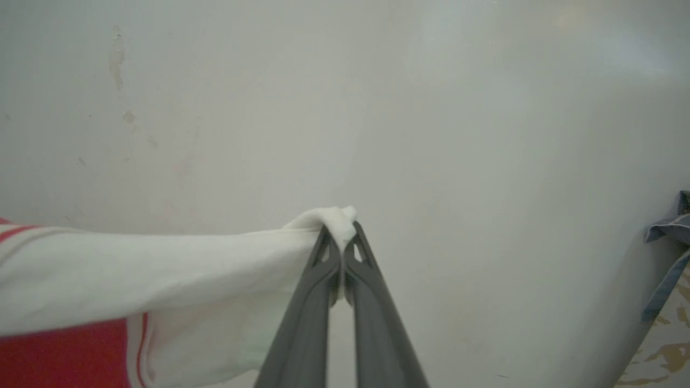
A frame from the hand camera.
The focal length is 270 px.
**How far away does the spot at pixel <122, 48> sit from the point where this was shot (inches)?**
Close to 14.8 inches.

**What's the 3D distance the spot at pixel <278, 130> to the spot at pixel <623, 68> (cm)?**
Around 56.4 centimetres, point to point.

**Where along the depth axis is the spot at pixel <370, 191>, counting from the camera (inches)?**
Looks like 16.7 inches.

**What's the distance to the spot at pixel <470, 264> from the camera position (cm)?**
It's 45.2 centimetres away.

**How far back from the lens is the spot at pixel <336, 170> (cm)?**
I'd say 41.8 centimetres.

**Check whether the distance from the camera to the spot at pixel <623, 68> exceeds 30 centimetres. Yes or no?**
Yes

